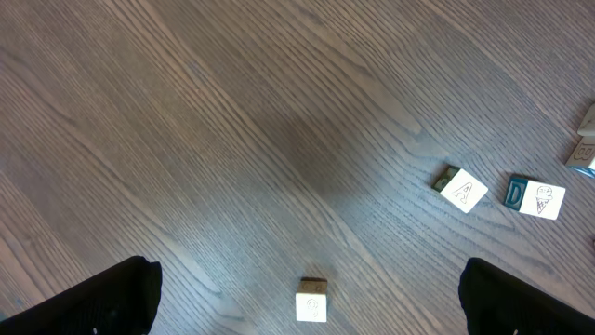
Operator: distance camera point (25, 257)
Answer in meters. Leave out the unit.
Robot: 0.387
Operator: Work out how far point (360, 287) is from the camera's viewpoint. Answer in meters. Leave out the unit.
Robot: 0.325
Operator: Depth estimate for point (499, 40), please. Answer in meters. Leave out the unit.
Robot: 0.286
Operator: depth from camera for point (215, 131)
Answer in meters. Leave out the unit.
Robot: 0.334
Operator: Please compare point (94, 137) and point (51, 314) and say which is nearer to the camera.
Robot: point (51, 314)
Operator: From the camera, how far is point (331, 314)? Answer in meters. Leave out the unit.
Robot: 0.333
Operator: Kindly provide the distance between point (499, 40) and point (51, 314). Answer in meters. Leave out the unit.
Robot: 0.365
